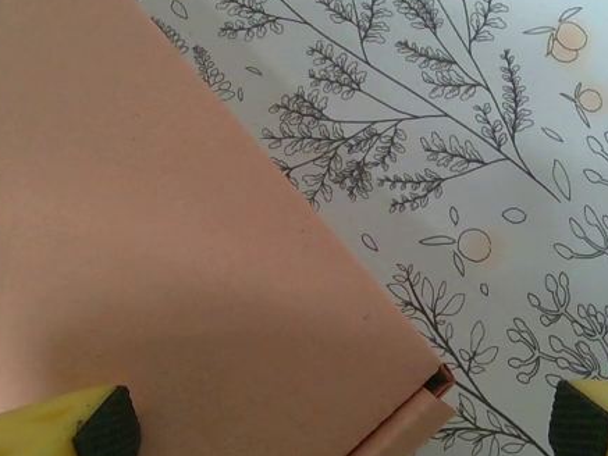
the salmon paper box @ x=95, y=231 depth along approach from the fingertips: 2 cm.
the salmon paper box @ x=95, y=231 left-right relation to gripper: Left.
